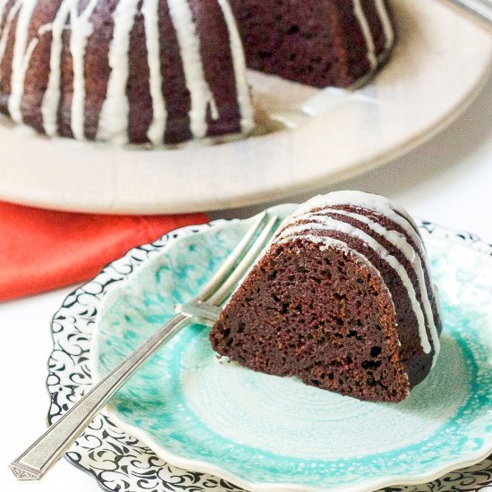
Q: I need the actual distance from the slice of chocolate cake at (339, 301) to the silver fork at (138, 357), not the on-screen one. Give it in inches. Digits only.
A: 3.3
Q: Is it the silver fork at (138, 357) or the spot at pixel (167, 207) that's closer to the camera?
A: silver fork at (138, 357)
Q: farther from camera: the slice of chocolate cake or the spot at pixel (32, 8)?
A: spot at pixel (32, 8)
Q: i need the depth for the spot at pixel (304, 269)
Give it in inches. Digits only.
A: 21.4
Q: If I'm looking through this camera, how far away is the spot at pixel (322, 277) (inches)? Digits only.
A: 21.2
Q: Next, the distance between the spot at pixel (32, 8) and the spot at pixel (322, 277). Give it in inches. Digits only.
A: 10.9
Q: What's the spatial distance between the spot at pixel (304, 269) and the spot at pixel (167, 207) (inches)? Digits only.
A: 5.8
